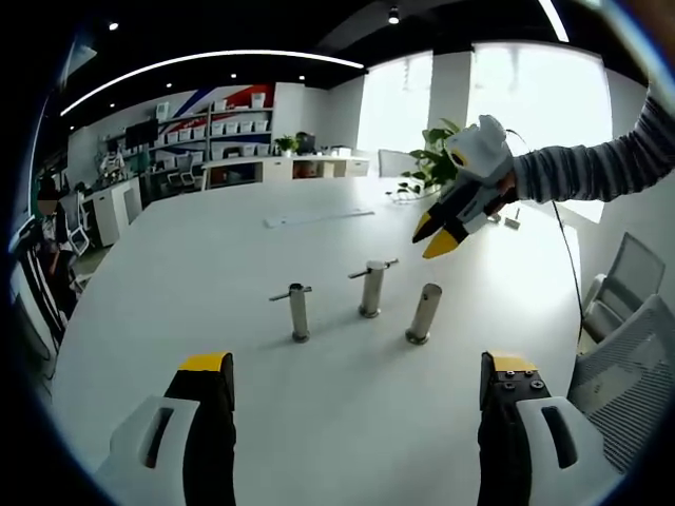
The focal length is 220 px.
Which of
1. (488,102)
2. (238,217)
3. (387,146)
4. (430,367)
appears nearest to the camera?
(430,367)

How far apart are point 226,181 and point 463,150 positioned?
16.177 ft

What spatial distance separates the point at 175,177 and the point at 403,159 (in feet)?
14.260

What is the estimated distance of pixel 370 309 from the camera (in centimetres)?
24.7

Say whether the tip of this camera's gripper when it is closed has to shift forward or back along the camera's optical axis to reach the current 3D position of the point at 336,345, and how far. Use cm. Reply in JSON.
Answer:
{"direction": "forward", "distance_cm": 9.6}

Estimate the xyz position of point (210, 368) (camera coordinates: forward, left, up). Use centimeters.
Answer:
(7.5, 6.2, -4.9)

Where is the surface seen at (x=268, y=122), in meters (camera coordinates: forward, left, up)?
(4.158, 1.894, 3.074)

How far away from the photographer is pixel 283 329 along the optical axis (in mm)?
221

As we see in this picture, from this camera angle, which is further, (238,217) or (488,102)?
(488,102)

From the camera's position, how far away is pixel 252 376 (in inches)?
6.47

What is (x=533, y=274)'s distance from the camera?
1.233ft

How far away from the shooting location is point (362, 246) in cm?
41.8

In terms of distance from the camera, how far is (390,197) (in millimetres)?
818

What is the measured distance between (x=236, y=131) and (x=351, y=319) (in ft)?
16.885

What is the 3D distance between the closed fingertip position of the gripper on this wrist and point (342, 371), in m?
0.082

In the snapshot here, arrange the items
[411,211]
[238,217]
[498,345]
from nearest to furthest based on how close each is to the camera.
[498,345] < [238,217] < [411,211]

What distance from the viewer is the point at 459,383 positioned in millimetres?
172

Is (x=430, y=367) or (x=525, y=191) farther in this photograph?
(x=525, y=191)

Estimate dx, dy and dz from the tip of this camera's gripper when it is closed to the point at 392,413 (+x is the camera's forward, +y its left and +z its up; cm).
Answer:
(3.2, -3.0, -6.8)

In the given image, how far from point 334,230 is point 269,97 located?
5.470 meters

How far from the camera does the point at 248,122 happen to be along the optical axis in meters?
3.840

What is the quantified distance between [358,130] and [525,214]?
3889 mm

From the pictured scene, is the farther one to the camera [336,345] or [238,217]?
[238,217]

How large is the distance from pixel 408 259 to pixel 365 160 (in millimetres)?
3218

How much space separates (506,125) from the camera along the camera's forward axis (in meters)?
1.740

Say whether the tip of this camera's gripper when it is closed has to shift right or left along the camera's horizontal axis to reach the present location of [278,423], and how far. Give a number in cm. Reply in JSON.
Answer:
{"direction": "left", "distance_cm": 5.9}

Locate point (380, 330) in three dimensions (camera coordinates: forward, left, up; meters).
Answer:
(0.234, -0.031, -0.079)
